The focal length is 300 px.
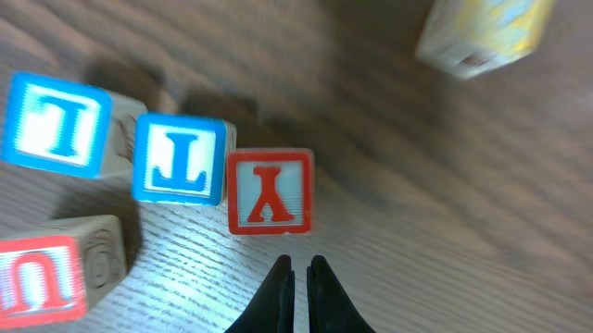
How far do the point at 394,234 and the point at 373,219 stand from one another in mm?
13

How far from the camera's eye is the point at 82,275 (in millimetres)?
104

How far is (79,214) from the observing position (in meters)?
0.130

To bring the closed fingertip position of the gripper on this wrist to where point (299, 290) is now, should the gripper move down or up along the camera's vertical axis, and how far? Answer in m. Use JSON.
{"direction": "down", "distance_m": 0.024}

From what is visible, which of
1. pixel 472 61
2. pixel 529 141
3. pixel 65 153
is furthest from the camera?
pixel 529 141

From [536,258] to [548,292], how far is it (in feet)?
0.065

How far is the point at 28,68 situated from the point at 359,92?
0.141 meters

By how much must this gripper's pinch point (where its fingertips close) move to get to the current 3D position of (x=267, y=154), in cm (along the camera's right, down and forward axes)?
(-1.0, -3.8, 0.9)

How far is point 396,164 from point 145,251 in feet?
0.395

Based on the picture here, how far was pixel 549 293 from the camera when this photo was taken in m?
0.152

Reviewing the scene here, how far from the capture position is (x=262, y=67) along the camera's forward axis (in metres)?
0.132

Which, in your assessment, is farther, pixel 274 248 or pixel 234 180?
pixel 274 248

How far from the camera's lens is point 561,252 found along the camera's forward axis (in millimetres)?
150

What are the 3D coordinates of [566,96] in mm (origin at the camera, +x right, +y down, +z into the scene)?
(130, -34, 145)

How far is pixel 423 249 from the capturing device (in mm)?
144

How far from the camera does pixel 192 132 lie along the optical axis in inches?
4.02

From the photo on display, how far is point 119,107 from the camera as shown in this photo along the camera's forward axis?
0.346 ft

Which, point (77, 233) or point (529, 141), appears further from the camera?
point (529, 141)

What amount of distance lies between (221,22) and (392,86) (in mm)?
81

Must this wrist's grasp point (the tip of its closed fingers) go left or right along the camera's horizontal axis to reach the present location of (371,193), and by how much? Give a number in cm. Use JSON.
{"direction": "right", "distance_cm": 3.5}

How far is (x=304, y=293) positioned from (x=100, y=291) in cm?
8.4

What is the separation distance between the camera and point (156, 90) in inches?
5.09

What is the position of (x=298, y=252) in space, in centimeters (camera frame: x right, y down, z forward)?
(0.0, 4.0, 13.9)

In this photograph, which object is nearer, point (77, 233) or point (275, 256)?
point (77, 233)

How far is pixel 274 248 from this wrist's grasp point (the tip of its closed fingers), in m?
0.044

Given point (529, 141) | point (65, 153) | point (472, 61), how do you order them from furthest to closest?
point (529, 141)
point (472, 61)
point (65, 153)

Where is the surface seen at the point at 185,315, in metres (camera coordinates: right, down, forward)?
(-0.052, 0.069, 0.137)
